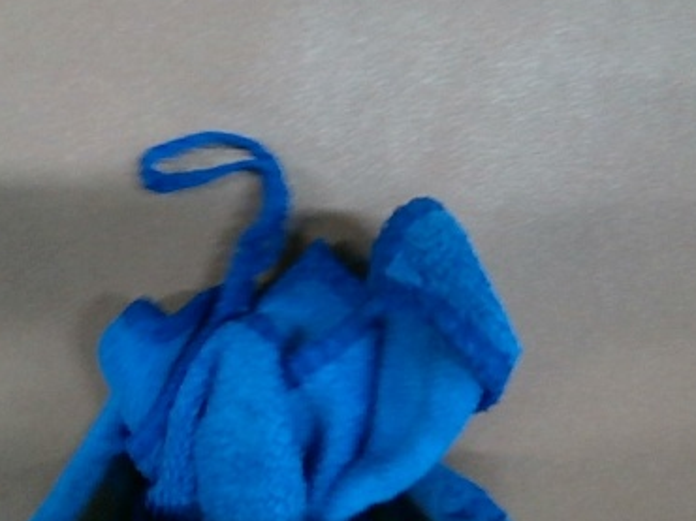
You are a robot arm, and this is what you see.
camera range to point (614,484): 168 millimeters.
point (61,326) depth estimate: 144 millimeters.
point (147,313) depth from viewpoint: 137 millimeters.
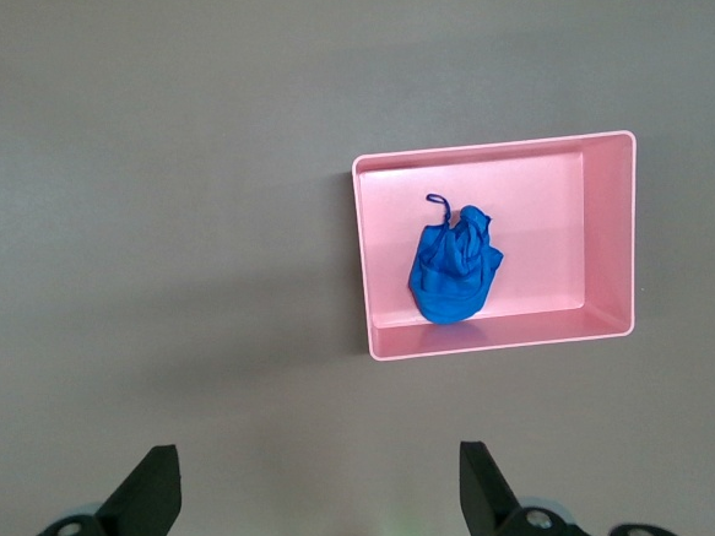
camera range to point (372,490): 702 millimeters.
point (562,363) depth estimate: 676 millimeters.
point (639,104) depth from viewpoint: 618 millimeters.
